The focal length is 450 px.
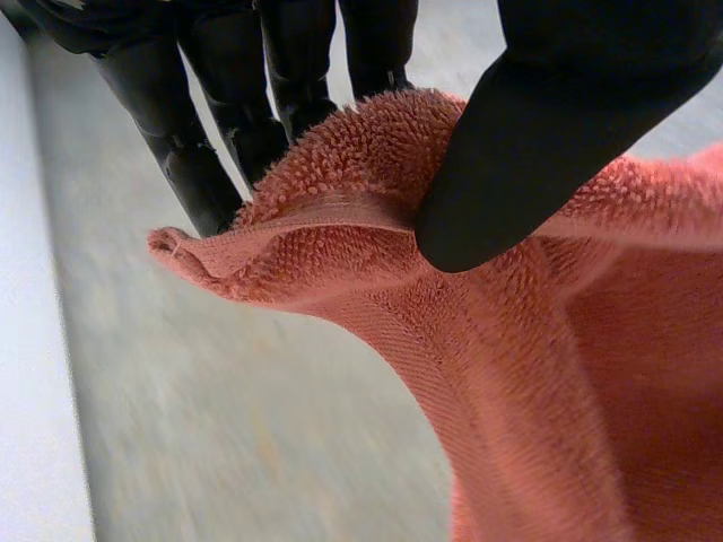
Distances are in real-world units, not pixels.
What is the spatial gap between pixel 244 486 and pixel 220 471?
37 mm

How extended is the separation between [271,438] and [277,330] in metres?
0.15

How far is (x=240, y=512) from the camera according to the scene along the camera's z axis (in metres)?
0.53

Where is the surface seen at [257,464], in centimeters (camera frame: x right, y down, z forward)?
(-13.3, 24.0, 55.6)

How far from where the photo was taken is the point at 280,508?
531 millimetres

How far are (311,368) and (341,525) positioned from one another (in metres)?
0.20

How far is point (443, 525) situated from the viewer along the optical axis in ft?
1.67

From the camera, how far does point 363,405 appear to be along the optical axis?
0.58 metres

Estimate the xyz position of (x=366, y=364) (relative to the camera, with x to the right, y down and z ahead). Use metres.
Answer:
(0.006, 0.123, 0.609)

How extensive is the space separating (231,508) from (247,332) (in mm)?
226

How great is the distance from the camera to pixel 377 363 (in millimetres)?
609

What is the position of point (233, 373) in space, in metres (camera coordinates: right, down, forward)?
(-0.179, 0.136, 0.613)

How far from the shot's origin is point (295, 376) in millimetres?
606

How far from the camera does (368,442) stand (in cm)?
55.9

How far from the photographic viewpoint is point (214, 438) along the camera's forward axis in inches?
22.62

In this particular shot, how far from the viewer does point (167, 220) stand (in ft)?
2.39
